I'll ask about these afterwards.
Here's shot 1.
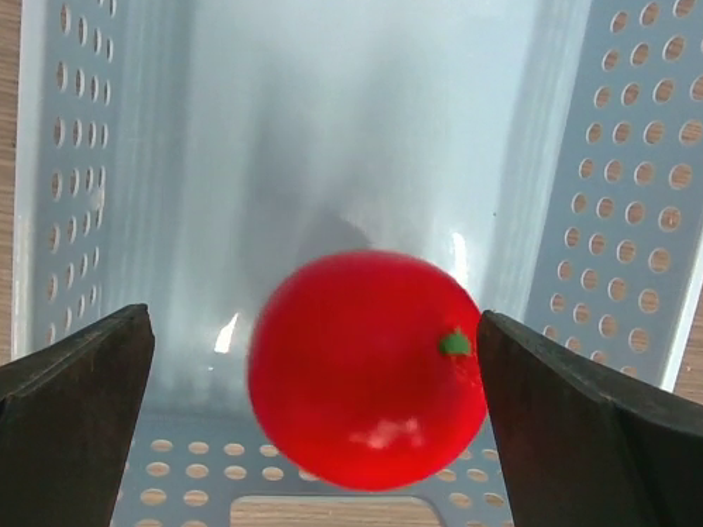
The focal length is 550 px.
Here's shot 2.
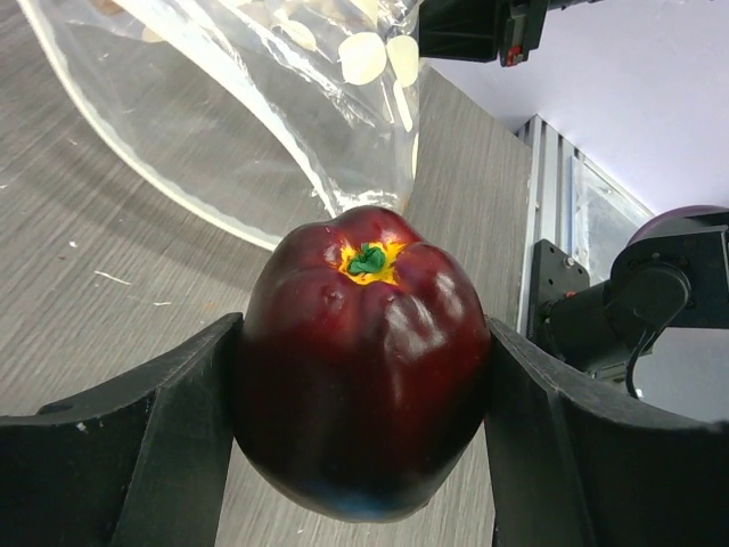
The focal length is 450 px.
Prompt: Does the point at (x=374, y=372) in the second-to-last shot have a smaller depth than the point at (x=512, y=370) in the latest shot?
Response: No

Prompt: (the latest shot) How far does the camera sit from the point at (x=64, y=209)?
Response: 8.9 inches

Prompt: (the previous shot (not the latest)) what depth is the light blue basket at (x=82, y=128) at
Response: 6.5 inches

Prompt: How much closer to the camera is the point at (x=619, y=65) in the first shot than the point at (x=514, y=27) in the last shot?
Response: 1.7 inches

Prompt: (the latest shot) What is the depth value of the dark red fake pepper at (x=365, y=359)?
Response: 3.8 inches

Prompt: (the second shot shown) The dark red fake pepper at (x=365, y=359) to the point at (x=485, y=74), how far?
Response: 21.2 inches

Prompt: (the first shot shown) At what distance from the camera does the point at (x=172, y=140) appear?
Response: 8.5 inches

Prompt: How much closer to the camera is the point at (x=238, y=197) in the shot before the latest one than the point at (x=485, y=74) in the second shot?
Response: 12.4 inches

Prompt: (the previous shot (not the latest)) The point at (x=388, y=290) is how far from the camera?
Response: 6.5 inches

